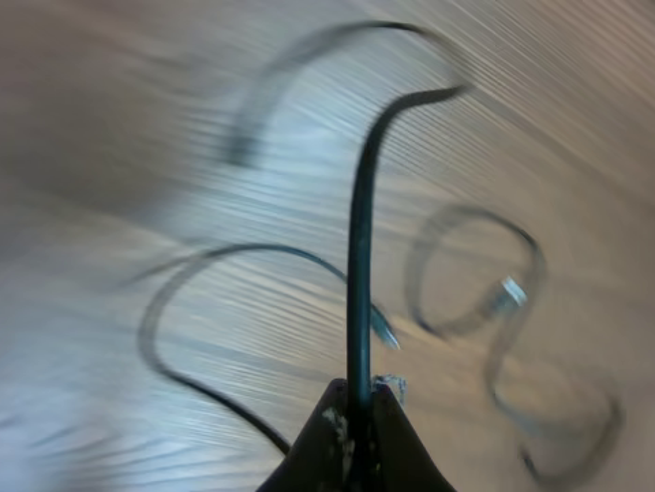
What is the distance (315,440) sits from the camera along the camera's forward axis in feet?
0.220

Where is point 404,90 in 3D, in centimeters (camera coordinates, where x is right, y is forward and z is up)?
(6.3, 35.4, 12.5)

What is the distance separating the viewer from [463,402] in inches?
18.15

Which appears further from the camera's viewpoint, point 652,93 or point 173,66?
point 652,93

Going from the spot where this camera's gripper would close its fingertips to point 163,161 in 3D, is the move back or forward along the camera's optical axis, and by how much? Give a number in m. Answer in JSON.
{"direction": "forward", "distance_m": 0.225}

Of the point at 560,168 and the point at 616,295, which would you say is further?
the point at 616,295

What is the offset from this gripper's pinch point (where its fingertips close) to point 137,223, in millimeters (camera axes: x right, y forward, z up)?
(-141, 230, 50)

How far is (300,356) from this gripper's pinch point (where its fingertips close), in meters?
0.303

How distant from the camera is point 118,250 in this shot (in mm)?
326

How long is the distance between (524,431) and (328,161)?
0.397m

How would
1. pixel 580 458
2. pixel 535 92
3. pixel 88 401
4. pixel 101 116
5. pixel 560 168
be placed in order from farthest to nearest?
pixel 580 458
pixel 560 168
pixel 535 92
pixel 88 401
pixel 101 116

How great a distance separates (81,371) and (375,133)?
287mm

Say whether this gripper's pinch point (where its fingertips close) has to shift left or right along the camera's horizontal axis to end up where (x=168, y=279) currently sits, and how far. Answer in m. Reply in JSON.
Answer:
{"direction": "left", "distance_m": 0.125}

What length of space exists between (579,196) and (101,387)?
46.5 centimetres

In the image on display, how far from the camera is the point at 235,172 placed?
0.334 m

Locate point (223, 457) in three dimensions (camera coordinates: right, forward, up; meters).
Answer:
(-0.090, 0.394, -0.184)

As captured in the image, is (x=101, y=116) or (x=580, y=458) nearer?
(x=101, y=116)

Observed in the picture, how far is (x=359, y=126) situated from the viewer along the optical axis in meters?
0.351

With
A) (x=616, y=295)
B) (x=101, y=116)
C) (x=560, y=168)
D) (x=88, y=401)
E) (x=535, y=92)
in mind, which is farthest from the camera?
(x=616, y=295)

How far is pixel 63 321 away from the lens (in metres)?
0.328

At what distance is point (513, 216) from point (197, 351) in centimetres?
31.0

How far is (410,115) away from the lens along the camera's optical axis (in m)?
0.361

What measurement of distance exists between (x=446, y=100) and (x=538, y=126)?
0.335ft

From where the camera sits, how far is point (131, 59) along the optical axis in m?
0.298

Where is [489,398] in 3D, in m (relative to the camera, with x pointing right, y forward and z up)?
(0.178, 0.471, -0.167)

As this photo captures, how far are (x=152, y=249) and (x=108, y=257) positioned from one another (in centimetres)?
2.9

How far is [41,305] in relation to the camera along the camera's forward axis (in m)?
0.322
